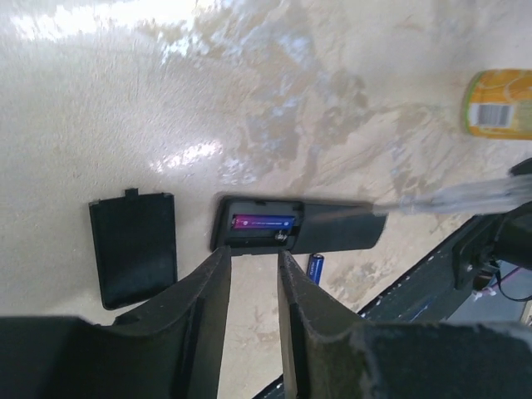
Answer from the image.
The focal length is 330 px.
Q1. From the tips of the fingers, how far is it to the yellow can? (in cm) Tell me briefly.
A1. About 27.9 centimeters straight-line.

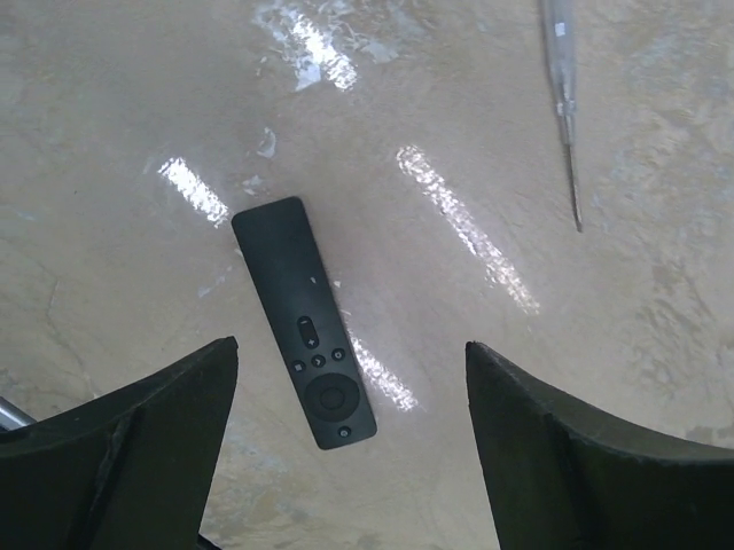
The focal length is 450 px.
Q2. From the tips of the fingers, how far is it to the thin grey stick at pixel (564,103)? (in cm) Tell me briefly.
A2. About 18.6 centimeters straight-line.

